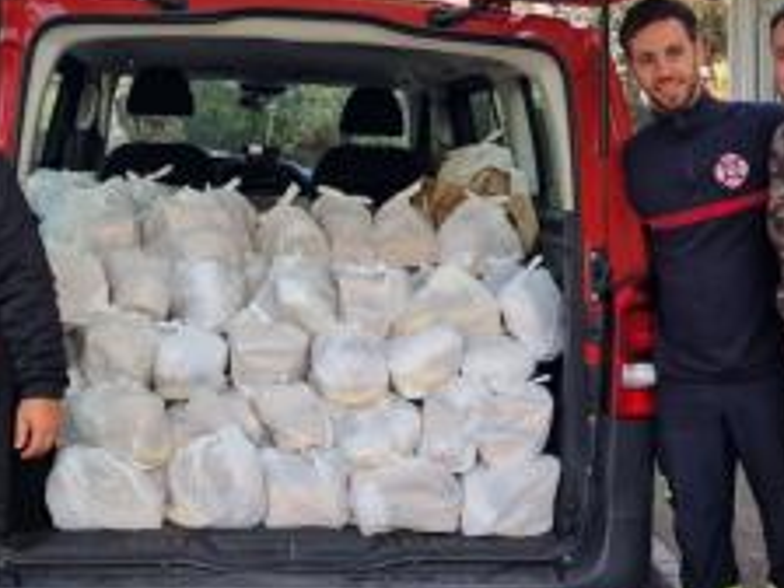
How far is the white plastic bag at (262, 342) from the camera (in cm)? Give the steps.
Endpoints: (254, 305), (254, 388)
True size ≈ 20.1 cm
Size in pixels = 388 − 305 = 83 px
Focal length ≈ 1460 px
Depth = focal length × true size ÷ size in pixels = 1460 × 20.1 ÷ 83 = 353.6 cm
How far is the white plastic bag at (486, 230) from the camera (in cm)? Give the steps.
Endpoints: (436, 242), (524, 242)
True size ≈ 23.4 cm
Size in pixels = 524 − 436 = 88 px
Depth = focal length × true size ÷ size in pixels = 1460 × 23.4 ÷ 88 = 388.2 cm
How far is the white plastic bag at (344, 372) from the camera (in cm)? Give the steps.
Endpoints: (349, 326), (349, 407)
True size ≈ 19.4 cm
Size in pixels = 407 − 326 = 81 px
Depth = focal length × true size ÷ size in pixels = 1460 × 19.4 ÷ 81 = 349.7 cm
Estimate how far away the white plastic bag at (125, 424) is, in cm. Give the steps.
Endpoints: (66, 425), (170, 425)
True size ≈ 23.8 cm
Size in pixels = 170 − 66 = 104 px
Depth = focal length × true size ÷ size in pixels = 1460 × 23.8 ÷ 104 = 334.1 cm
